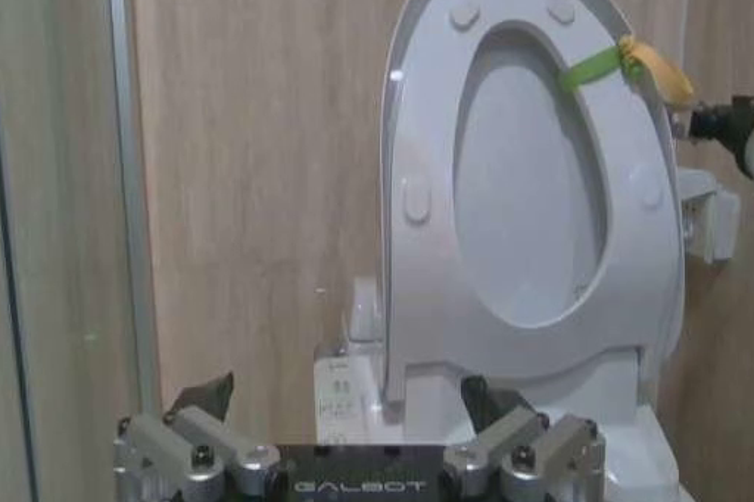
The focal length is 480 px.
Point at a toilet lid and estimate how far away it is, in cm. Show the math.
Pixel: (529, 218)
Edges: (382, 167), (672, 160)
Apparent size = sqrt((672 - 382)**2 + (167 - 160)**2) = 290 px
Physical size ~ 36.1 cm
Distance from the camera = focal length * physical size / apparent size = 480 * 36.1 / 290 = 59.8 cm
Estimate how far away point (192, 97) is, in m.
0.870
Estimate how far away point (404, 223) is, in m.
0.578
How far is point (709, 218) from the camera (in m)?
0.831
